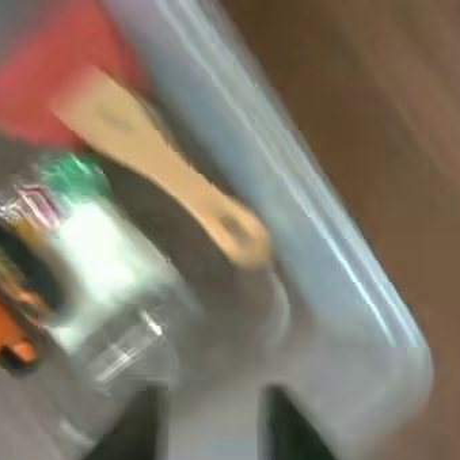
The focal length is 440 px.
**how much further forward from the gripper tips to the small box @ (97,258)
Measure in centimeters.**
around 12.1 centimeters

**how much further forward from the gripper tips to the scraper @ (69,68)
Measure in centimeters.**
around 18.5 centimeters

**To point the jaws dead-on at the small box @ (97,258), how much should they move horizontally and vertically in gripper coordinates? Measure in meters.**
left by 0.055 meters, then down by 0.026 meters

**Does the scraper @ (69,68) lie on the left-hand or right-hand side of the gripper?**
left

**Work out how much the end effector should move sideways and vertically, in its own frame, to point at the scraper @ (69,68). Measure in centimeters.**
left by 7.7 centimeters, then up by 5.8 centimeters

